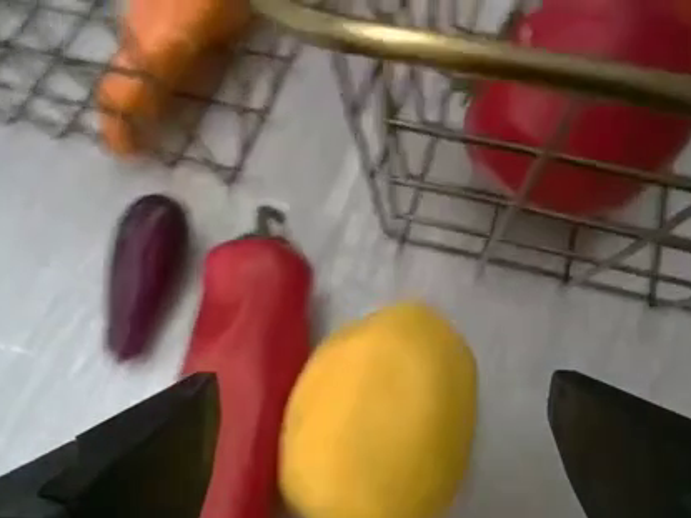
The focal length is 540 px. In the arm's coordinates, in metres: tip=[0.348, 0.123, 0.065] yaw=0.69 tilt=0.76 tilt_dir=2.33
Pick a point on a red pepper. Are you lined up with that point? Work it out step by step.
Red pepper: at (250, 343)
Going straight down, the gripper lands at: (384, 414)
Error right in the picture ≈ -0.036 m
Error up in the picture ≈ 0.025 m
Picture right, in the arm's axes = (cos(yaw), sin(yaw)) = (cos(0.69), sin(0.69)) = (0.771, 0.637)
Picture up, in the arm's axes = (-sin(yaw), cos(yaw)) = (-0.637, 0.771)
Move = error right * picture right + error up * picture up = -0.036 * (0.771, 0.637) + 0.025 * (-0.637, 0.771) = (-0.044, -0.004) m
Goal = tip + move = (0.348, 0.123) + (-0.044, -0.004) = (0.304, 0.119) m
Length of the move = sqrt((-0.044)^2 + (-0.004)^2) = 0.044 m
Lined up (within 0.02 m)? 0.044 >= 0.02, so no
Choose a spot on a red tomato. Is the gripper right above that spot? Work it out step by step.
Red tomato: at (631, 135)
Going straight down, the gripper lands at: (384, 414)
Error right in the picture ≈ 0.067 m
Error up in the picture ≈ 0.068 m
Picture right, in the arm's axes = (cos(yaw), sin(yaw)) = (cos(0.69), sin(0.69)) = (0.771, 0.637)
Picture up, in the arm's axes = (-sin(yaw), cos(yaw)) = (-0.637, 0.771)
Move = error right * picture right + error up * picture up = 0.067 * (0.771, 0.637) + 0.068 * (-0.637, 0.771) = (0.008, 0.095) m
Goal = tip + move = (0.348, 0.123) + (0.008, 0.095) = (0.356, 0.218) m
Length of the move = sqrt(0.008^2 + 0.095^2) = 0.095 m
Lined up (within 0.02 m)? 0.095 >= 0.02, so no
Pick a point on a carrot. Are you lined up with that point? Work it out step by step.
Carrot: at (175, 30)
Going straight down, the gripper lands at: (384, 414)
Error right in the picture ≈ -0.070 m
Error up in the picture ≈ 0.143 m
Picture right, in the arm's axes = (cos(yaw), sin(yaw)) = (cos(0.69), sin(0.69)) = (0.771, 0.637)
Picture up, in the arm's axes = (-sin(yaw), cos(yaw)) = (-0.637, 0.771)
Move = error right * picture right + error up * picture up = -0.070 * (0.771, 0.637) + 0.143 * (-0.637, 0.771) = (-0.145, 0.066) m
Goal = tip + move = (0.348, 0.123) + (-0.145, 0.066) = (0.203, 0.189) m
Length of the move = sqrt((-0.145)^2 + 0.066^2) = 0.159 m
Lined up (within 0.02 m)? 0.159 >= 0.02, so no
